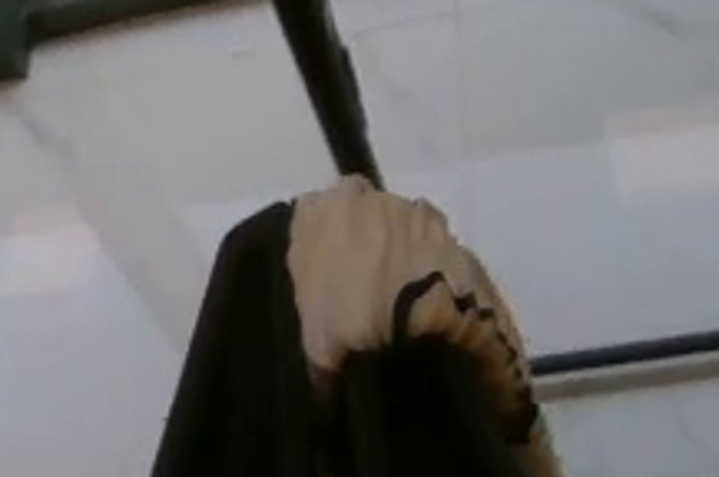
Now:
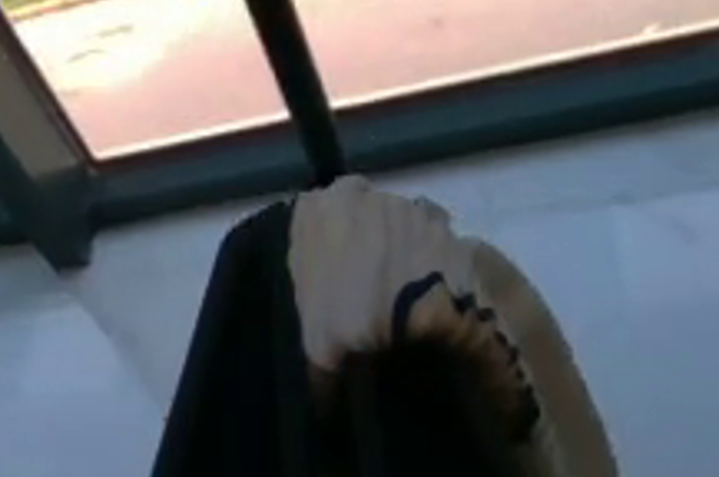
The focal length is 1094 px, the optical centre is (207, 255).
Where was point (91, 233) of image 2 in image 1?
[29, 44]
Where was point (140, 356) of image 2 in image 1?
[77, 170]
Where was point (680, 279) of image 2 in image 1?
[666, 73]
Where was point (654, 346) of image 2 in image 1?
[634, 139]
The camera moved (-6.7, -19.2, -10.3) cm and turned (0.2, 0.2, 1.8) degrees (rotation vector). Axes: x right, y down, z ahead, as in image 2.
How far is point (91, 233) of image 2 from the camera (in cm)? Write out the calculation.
In image 1: (29, 44)
Lens distortion: small
Corrected for the turn = (29, 44) rotated by (-0.2, -0.2, -1.8) degrees = (19, 54)
Shift in y = 54 - 233 = -179 px
Pixels from centre = 54 - 255 = -201 px
Depth = (focal length * move down - pixels from centre * move ahead) / shift = (1094 * (-19.2) - (-201) * (-10.3)) / (-179) = (-21004.8 - 2070.3) / (-179) = -23075.1 / (-179) = 128.9 cm
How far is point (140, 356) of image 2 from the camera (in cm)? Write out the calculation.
In image 1: (77, 170)
Lens distortion: small
Corrected for the turn = (77, 170) rotated by (-0.2, -0.2, -1.8) degrees = (71, 178)
Shift in y = 178 - 356 = -178 px
Pixels from centre = 178 - 255 = -77 px
Depth = (focal length * move down - pixels from centre * move ahead) / shift = (1094 * (-19.2) - (-77) * (-10.3)) / (-178) = (-21004.8 - 793.1) / (-178) = -21797.9 / (-178) = 122.5 cm
